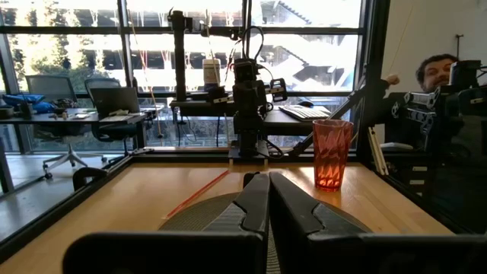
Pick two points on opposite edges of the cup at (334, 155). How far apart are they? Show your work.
Actual size ≈ 7.4 cm
Endpoints: (314, 155), (347, 155)
Apparent size = 347 − 314 = 33 px
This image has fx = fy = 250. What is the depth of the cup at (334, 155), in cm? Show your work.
Depth = focal length × actual size / apparent size = 250 × 7.4 / 33 = 56.1 cm
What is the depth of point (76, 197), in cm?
53.9
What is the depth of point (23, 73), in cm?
316.2
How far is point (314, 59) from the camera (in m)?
3.16
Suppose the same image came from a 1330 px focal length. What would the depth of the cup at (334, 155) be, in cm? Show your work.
Depth = focal length × actual size / apparent size = 1330 × 7.4 / 33 = 298.2 cm
